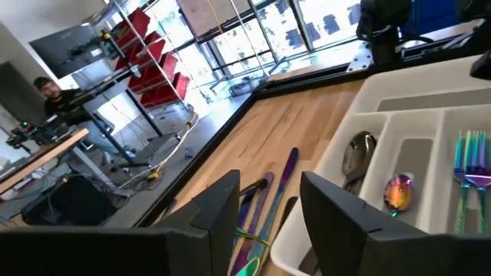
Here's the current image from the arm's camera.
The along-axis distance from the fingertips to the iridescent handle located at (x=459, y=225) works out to 3.8 inches.
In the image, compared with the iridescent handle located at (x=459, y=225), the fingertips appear higher.
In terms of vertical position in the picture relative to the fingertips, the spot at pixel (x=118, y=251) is further down.
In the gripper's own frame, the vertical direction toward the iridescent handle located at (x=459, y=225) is down.
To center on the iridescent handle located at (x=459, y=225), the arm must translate right.
